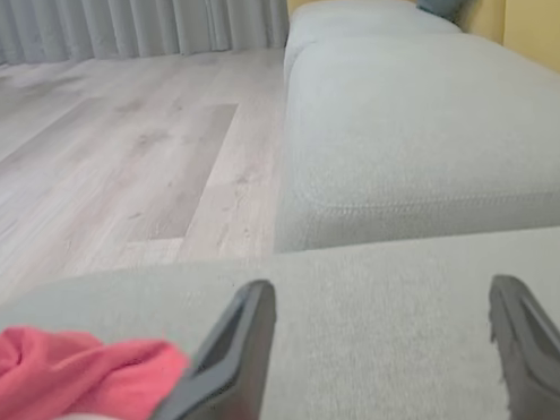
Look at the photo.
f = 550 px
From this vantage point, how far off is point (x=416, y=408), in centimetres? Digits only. 27.0
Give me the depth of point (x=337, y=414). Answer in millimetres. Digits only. 276
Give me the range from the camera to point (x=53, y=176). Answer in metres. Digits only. 1.835
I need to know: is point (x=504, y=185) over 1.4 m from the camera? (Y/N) N.
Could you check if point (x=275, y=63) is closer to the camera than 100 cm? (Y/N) N.
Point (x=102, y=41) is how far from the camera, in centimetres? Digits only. 376.6
